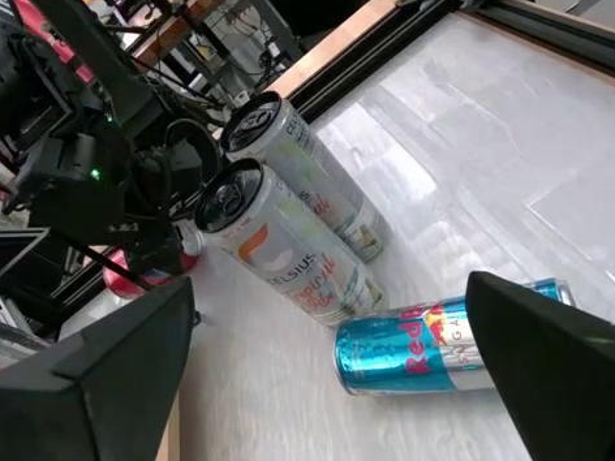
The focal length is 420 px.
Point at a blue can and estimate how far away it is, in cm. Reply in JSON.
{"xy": [446, 339], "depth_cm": 22.8}
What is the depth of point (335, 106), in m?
0.553
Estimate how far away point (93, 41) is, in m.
0.413
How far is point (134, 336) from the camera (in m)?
0.072
